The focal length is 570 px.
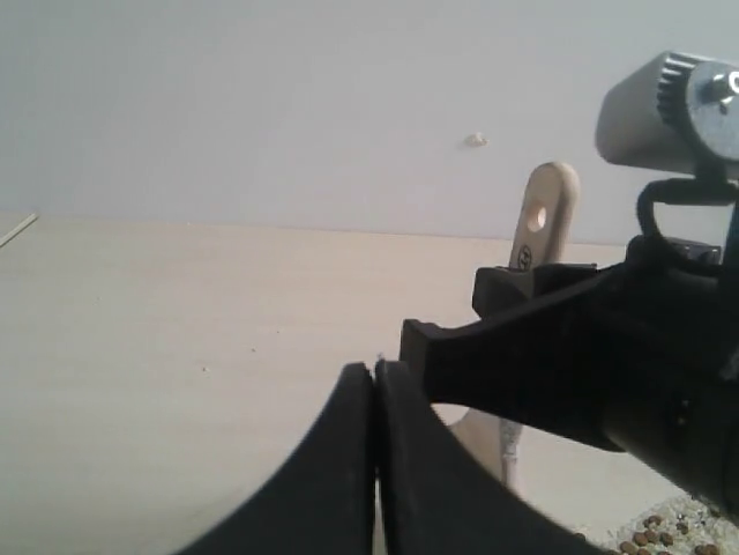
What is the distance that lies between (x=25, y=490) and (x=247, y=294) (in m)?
0.256

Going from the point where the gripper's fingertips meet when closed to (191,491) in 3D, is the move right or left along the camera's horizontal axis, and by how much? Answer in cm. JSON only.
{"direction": "left", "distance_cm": 10.9}

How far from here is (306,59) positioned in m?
0.614

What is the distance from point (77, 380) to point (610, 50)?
59.1cm

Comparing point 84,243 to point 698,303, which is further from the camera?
point 84,243

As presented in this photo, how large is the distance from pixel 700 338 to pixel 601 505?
0.268m

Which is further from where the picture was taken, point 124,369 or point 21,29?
point 21,29

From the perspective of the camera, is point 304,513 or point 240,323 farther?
point 240,323

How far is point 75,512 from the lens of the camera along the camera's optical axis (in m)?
0.333

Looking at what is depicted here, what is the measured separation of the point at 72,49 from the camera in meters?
0.614

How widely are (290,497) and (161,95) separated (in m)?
0.641

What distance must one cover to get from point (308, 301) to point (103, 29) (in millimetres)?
360

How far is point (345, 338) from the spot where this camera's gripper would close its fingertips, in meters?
0.388

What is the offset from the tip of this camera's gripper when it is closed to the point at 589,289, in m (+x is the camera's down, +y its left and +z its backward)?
(-0.021, -0.061, -0.042)

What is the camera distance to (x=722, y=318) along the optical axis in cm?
13.4

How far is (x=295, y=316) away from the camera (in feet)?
1.742

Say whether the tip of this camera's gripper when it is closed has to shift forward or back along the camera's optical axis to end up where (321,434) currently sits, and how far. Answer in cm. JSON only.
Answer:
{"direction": "back", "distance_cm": 3.2}

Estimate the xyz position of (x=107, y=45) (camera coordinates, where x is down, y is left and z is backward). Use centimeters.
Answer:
(-21.9, 27.6, -61.1)

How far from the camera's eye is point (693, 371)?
0.133m

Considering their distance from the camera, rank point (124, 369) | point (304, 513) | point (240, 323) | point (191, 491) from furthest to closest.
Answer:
point (240, 323), point (124, 369), point (191, 491), point (304, 513)

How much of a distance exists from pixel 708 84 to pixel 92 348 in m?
0.468

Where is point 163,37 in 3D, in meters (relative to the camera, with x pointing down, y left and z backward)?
(-0.226, 0.215, -0.606)

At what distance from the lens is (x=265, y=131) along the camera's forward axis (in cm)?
65.5

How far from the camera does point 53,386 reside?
42.9 cm

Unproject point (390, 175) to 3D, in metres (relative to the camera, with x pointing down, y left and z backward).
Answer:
(-0.092, -0.028, -0.679)

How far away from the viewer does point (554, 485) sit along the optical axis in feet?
1.206

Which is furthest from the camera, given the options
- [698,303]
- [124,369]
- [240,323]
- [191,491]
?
[240,323]
